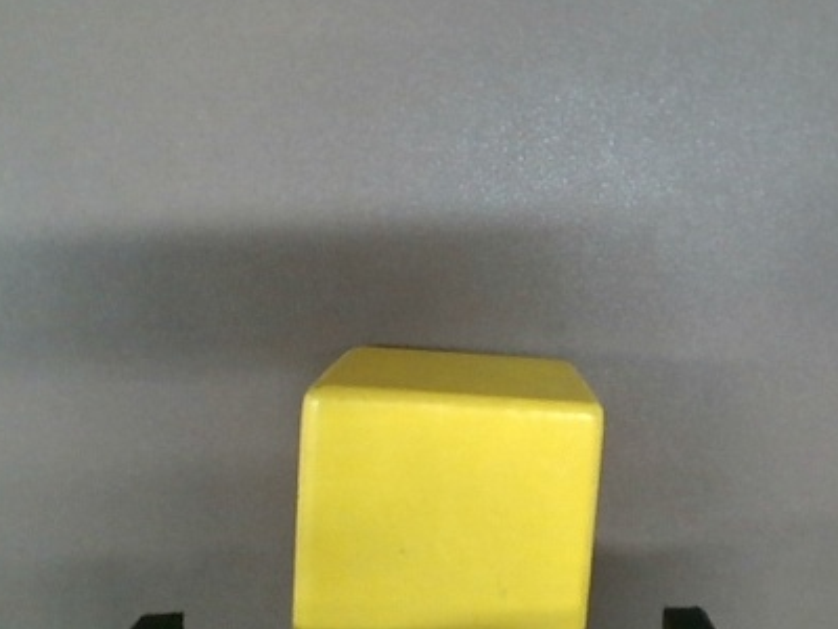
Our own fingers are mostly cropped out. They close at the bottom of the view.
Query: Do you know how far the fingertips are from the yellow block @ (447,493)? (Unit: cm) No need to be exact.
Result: Approximately 5 centimeters
